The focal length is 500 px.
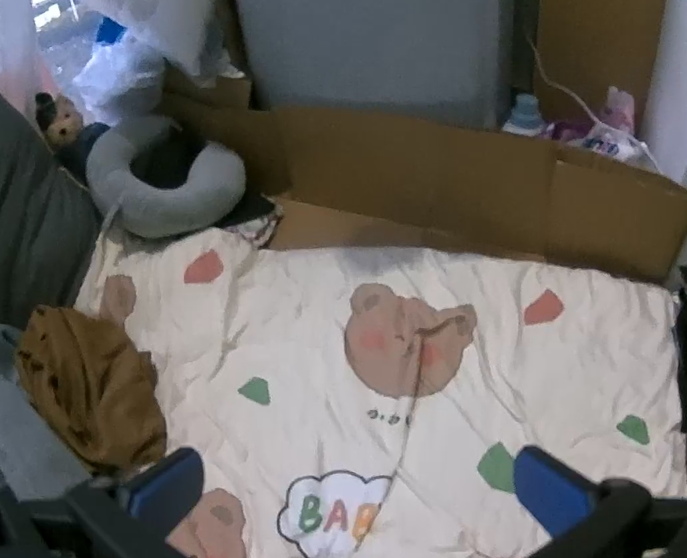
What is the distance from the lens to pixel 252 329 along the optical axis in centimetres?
76.5

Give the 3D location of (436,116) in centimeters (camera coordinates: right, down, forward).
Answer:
(15.7, -28.5, 82.5)

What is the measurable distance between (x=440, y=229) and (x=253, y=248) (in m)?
0.346

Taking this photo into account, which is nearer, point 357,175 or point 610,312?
point 610,312

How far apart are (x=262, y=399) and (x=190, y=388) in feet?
0.379

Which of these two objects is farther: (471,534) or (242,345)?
(242,345)

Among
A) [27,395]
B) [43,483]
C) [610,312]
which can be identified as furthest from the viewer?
[610,312]

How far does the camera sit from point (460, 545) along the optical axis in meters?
0.508

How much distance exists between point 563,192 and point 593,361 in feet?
0.877

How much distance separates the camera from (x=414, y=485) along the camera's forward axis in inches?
22.64

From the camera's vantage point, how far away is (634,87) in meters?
0.844

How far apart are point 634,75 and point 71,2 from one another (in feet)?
3.764

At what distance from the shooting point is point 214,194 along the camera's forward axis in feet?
2.824

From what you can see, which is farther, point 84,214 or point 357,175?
point 357,175

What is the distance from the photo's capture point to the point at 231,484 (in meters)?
0.600

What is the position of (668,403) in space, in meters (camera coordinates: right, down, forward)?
(0.472, 0.166, 0.594)

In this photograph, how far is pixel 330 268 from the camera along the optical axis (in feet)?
2.769

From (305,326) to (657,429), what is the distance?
0.548 metres

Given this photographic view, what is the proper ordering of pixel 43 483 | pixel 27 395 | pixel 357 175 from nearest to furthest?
pixel 43 483 < pixel 27 395 < pixel 357 175

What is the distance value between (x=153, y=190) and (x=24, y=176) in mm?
235

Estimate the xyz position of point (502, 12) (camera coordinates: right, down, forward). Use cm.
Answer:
(25.5, -44.7, 70.8)

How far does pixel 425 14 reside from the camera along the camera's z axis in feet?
2.308

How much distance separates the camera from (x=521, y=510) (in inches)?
20.98
